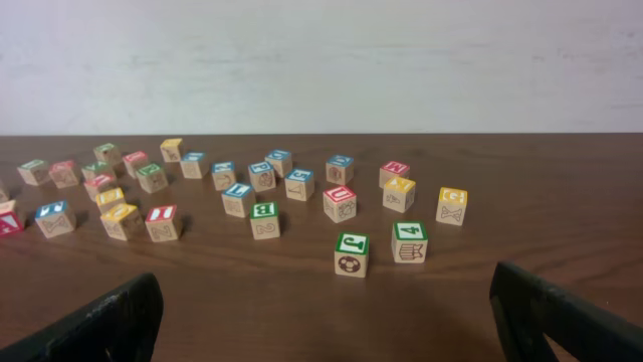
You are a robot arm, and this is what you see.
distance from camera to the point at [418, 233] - 0.32 m
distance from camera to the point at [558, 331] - 0.07 m
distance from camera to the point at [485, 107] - 0.57 m
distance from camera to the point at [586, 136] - 0.56 m
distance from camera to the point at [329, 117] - 0.61 m
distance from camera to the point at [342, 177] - 0.46 m
